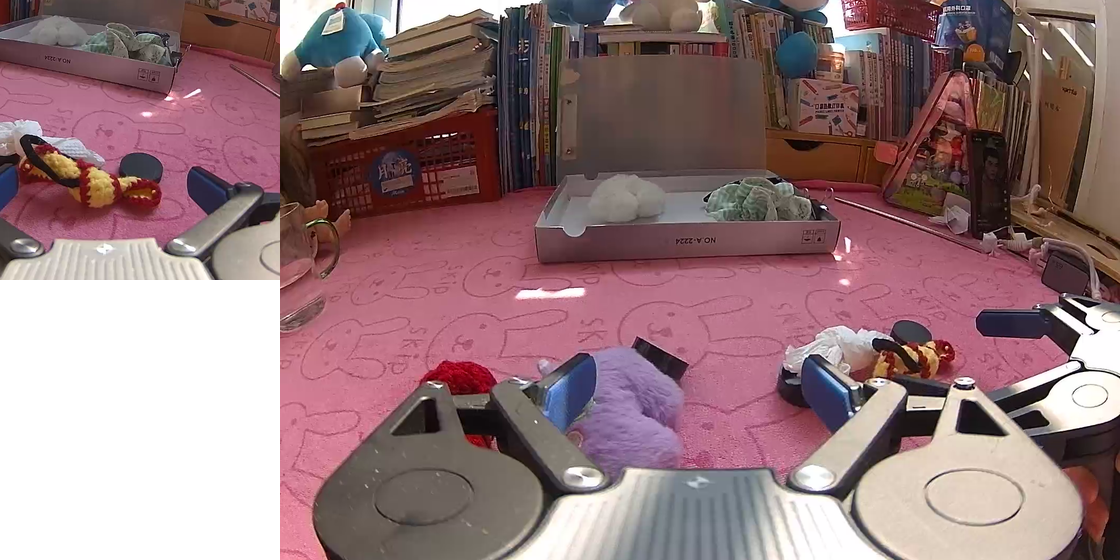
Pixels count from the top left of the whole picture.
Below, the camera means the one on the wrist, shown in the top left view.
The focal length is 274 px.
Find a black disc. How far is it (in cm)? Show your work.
Pixel: (141, 167)
Edge pixels: (120, 162), (163, 170)
Apparent size = √((163 - 120)² + (170 - 162)²) = 44 px
True size ≈ 3.3 cm
Distance from the camera = focal length · true size / apparent size = 274 · 3.3 / 44 = 20.5 cm
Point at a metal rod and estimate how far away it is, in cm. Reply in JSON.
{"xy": [279, 96], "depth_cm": 36.5}
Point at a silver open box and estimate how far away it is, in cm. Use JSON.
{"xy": [79, 63], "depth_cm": 34.6}
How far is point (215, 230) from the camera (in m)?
0.06
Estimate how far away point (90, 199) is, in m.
0.16
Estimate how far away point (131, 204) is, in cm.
17.2
